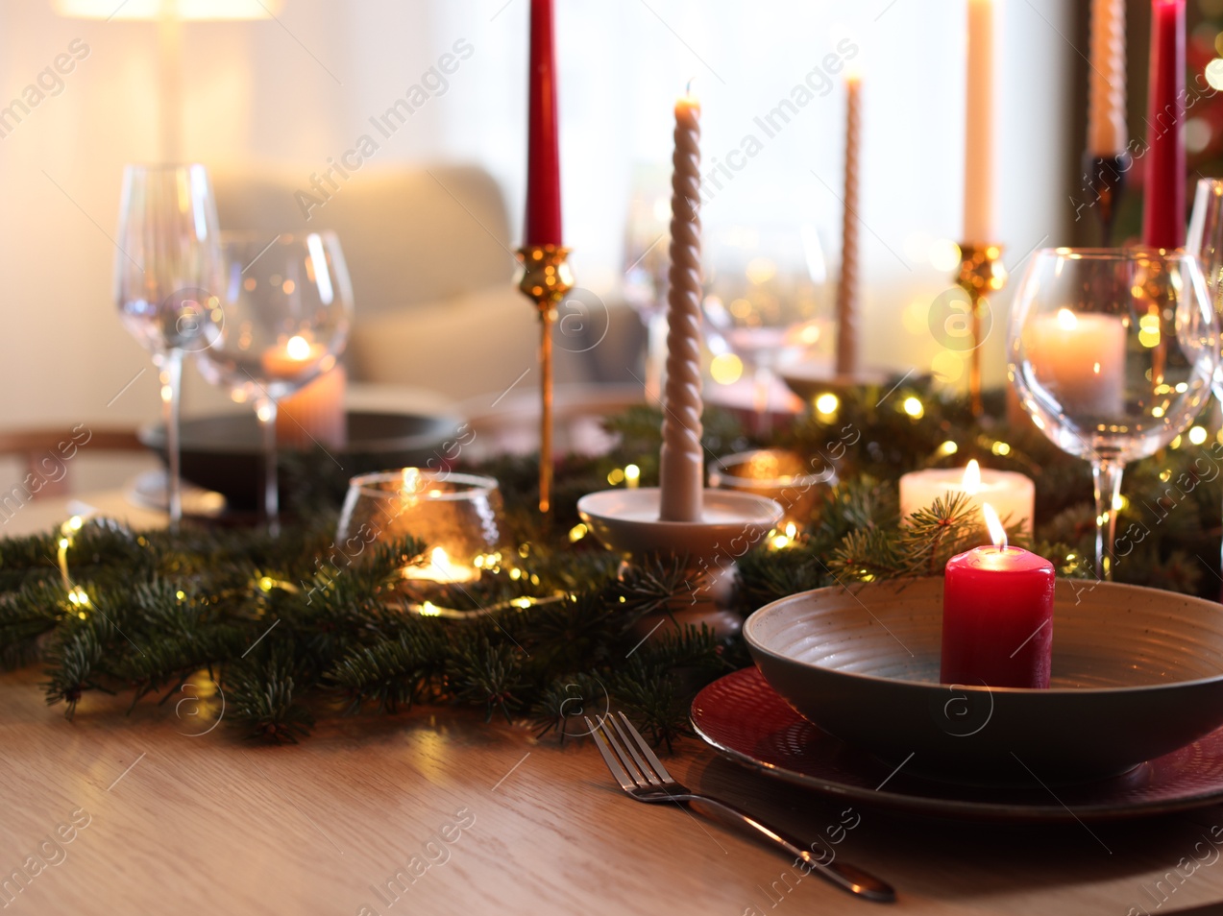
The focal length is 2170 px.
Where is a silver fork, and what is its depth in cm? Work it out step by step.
Pixel: (673, 791)
Opposite edges: (588, 727), (889, 902)
Size in the image = √((889 − 588)² + (902 − 727)²) = 348 px
Actual size ≈ 15.6 cm
Depth = focal length × actual size ÷ size in the image = 2170 × 15.6 ÷ 348 = 97.3 cm
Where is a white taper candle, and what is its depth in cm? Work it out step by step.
Pixel: (683, 330)
Opposite edges: (680, 521), (686, 97)
Size in the image = √((686 − 680)² + (521 − 97)²) = 424 px
Actual size ≈ 21.5 cm
Depth = focal length × actual size ÷ size in the image = 2170 × 21.5 ÷ 424 = 110.0 cm
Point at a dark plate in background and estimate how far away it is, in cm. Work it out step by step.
Pixel: (240, 447)
Opposite edges: (148, 447), (458, 438)
Size in the image = √((458 − 148)² + (447 − 438)²) = 310 px
Actual size ≈ 21.7 cm
Depth = focal length × actual size ÷ size in the image = 2170 × 21.7 ÷ 310 = 151.9 cm
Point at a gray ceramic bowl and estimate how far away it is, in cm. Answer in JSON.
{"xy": [983, 730], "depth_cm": 89.4}
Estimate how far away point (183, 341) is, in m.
1.380
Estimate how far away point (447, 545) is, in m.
1.155
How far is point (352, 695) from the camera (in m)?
1.065
